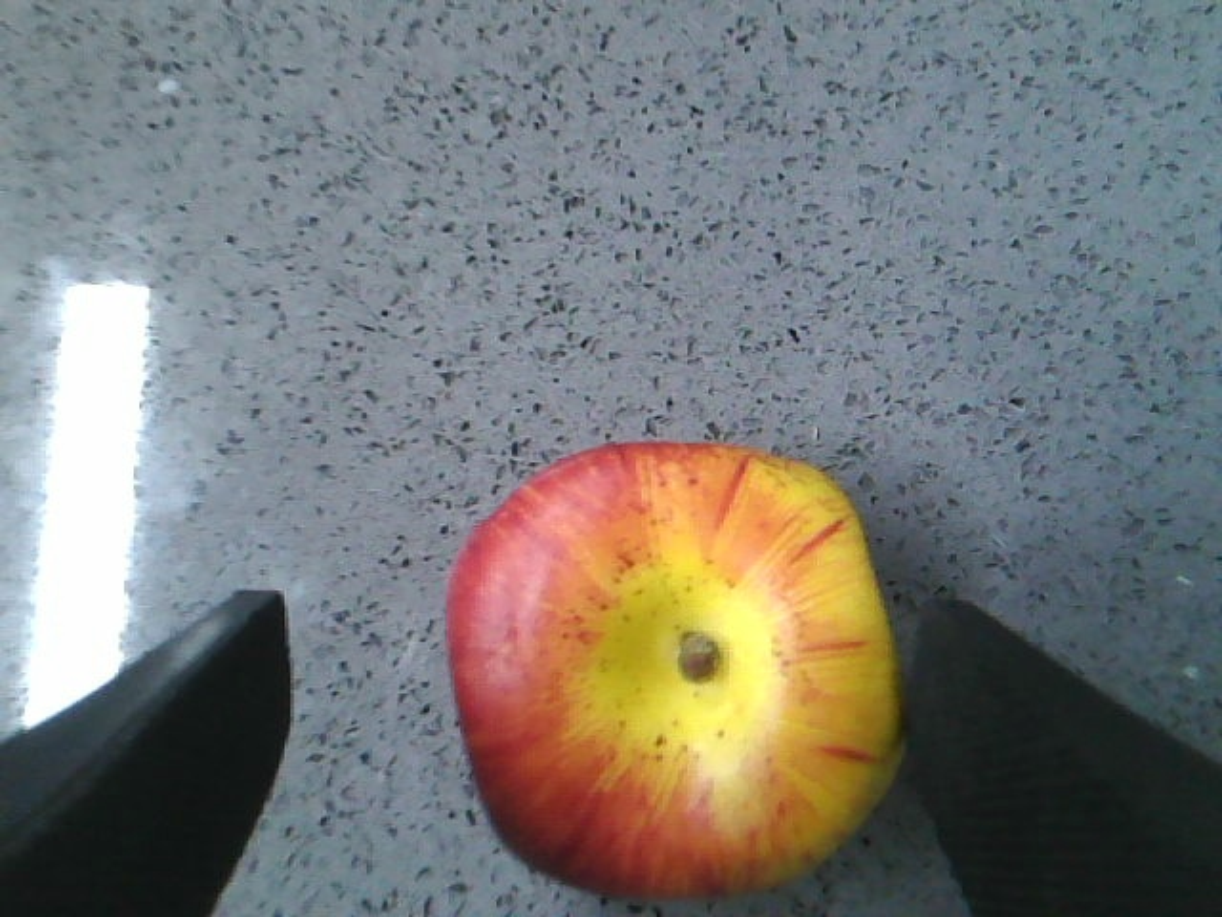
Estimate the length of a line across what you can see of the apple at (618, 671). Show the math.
True span ≈ 5.9 cm
Edges: (453, 681), (896, 656)
Span in pixels = √((896 − 453)² + (681 − 656)²) = 444 px
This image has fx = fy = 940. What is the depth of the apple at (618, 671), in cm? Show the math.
Distance = focal length × true span ÷ span in pixels = 940 × 5.9 ÷ 444 = 12.5 cm
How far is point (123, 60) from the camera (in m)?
0.203
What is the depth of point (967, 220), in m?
0.197
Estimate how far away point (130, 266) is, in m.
0.195
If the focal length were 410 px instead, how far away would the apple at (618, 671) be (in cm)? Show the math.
Distance = focal length × true span ÷ span in pixels = 410 × 5.9 ÷ 444 = 5.4 cm
